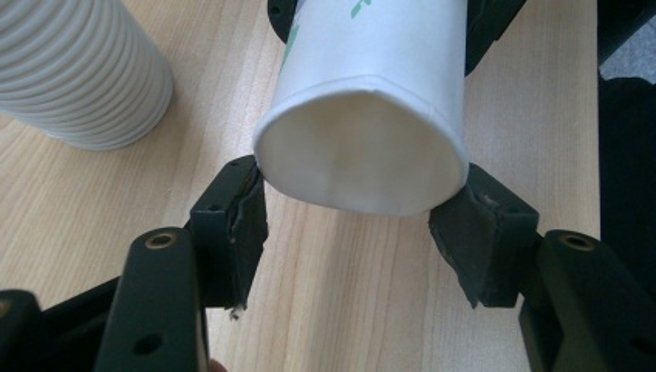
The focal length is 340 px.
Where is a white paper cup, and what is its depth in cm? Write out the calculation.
Position in the image: (361, 151)
Edges: (271, 107), (461, 107)
Size in the image = 461 - 271 = 190 px
Real size ≈ 4.3 cm
Distance from the camera = focal length * real size / size in the image = 340 * 4.3 / 190 = 7.7 cm
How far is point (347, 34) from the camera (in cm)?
7.2
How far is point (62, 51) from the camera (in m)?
0.122
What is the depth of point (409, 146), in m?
0.078
